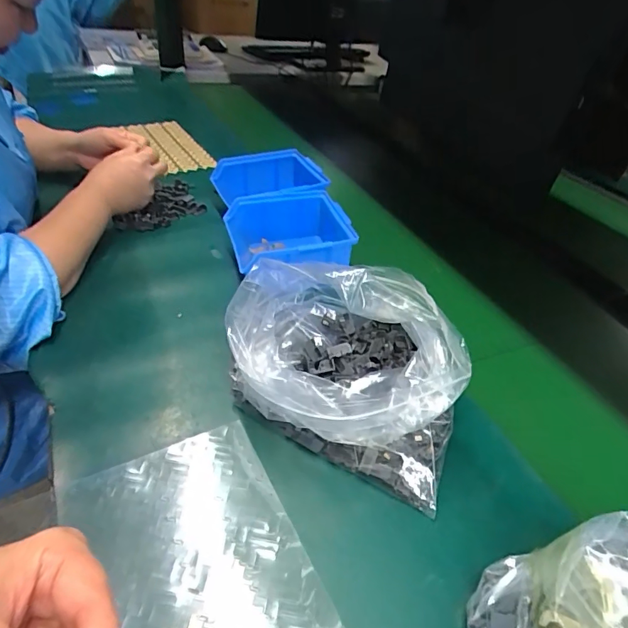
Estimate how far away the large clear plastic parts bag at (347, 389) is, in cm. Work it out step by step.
Opposite edges: (227, 305), (452, 429)
Real span ≈ 21.5 cm
Apparent span = √((452 - 227)² + (429 - 305)²) = 257 px
Focal length ≈ 450 px
Depth = focal length · real span / apparent span = 450 · 21.5 / 257 = 37.6 cm
